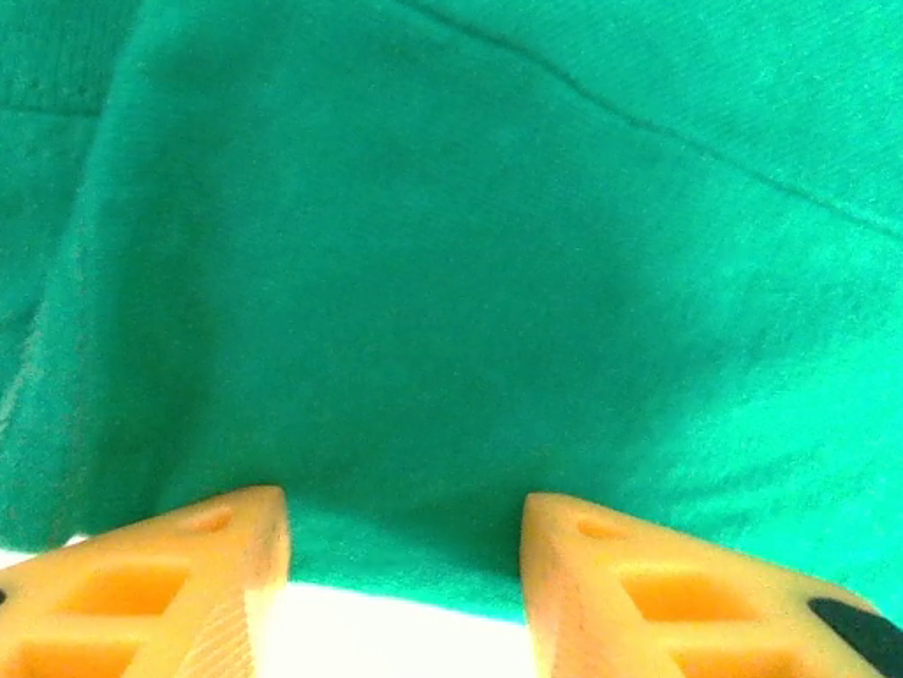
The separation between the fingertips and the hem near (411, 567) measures 7 millimeters.
